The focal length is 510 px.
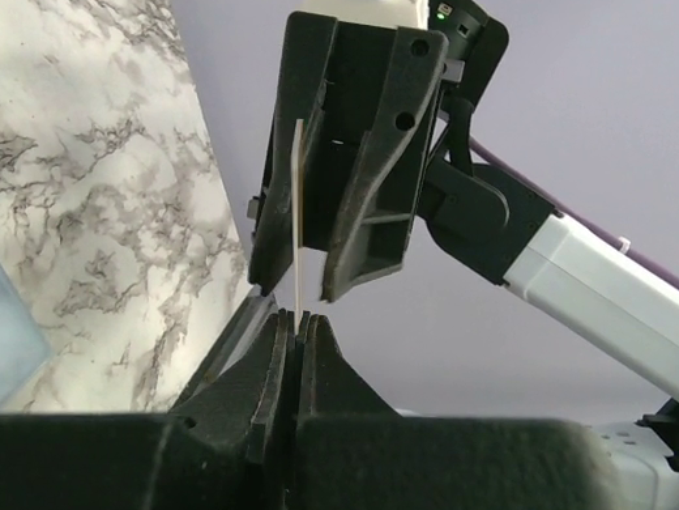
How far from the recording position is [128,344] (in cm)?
34.7

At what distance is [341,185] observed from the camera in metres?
0.229

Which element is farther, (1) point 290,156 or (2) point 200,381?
(2) point 200,381

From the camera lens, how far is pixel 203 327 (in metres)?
0.468

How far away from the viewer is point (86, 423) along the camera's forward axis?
0.108ft

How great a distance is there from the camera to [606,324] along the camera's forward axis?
307mm

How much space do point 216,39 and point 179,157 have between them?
0.559ft

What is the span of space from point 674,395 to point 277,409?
12.81 inches

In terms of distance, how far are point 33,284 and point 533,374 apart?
58.5cm

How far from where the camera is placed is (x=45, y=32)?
32.1 cm

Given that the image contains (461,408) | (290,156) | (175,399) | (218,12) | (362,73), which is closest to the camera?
(290,156)

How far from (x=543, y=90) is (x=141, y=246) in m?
0.438

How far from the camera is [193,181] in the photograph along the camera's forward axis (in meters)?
0.511

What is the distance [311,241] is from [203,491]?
195 mm

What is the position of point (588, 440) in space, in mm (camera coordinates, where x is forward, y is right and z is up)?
(35, 17, -12)

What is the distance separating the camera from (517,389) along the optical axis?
668 mm

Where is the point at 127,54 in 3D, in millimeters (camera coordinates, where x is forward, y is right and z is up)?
(423, -178, 168)

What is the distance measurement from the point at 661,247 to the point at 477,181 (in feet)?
1.371

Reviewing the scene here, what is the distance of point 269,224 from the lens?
6.82 inches

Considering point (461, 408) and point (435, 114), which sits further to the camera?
point (461, 408)

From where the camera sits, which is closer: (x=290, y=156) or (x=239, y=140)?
(x=290, y=156)

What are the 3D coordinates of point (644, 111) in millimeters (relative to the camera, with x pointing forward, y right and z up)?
(543, 319, 150)

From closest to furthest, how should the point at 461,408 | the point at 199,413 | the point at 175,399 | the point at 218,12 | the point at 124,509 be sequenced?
the point at 124,509 → the point at 199,413 → the point at 175,399 → the point at 218,12 → the point at 461,408
